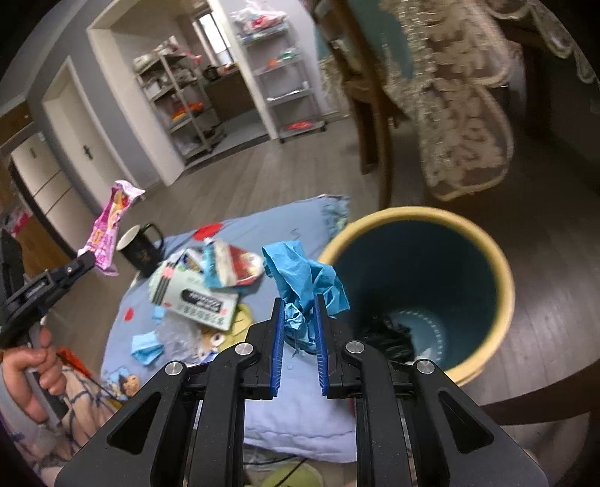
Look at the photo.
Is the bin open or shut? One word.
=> Open
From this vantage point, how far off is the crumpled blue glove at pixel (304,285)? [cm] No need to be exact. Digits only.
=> 13
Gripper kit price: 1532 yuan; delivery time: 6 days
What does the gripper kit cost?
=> 1532 yuan
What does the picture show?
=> A black gripper holds a crumpled blue item near a bin, beside a blue cloth surface with a mug, a box and wrappers, while a second gripper on the left holds a pink wrapper.
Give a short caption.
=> Two grippers tidying up litter at home.
